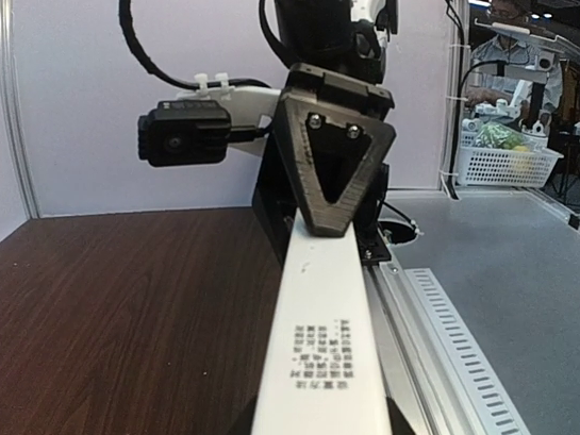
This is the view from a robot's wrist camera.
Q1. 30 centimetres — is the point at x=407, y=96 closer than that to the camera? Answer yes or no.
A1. No.

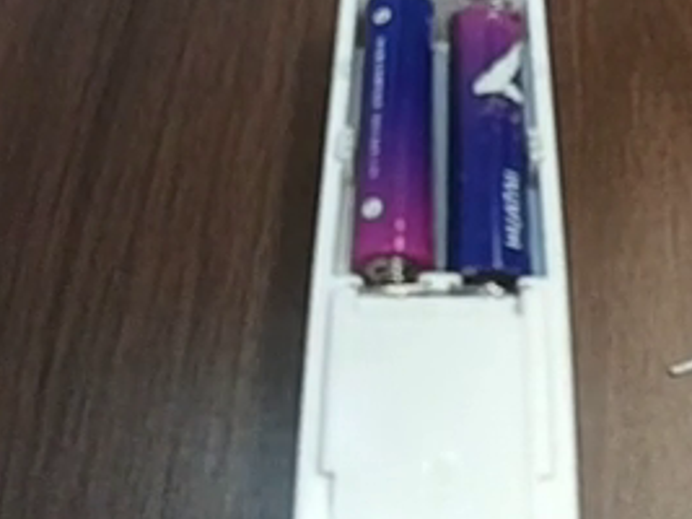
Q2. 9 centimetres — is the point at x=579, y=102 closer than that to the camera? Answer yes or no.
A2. No.

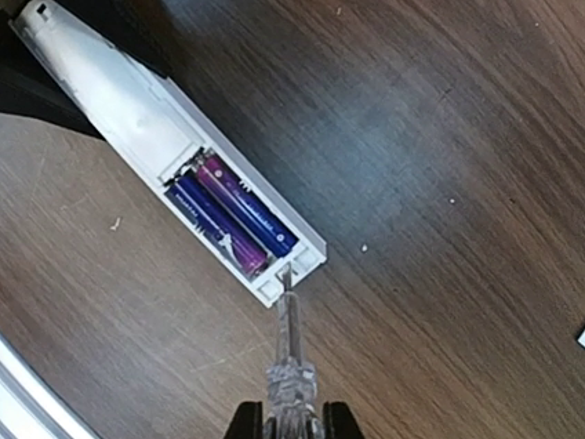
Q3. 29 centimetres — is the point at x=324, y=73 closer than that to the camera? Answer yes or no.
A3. Yes.

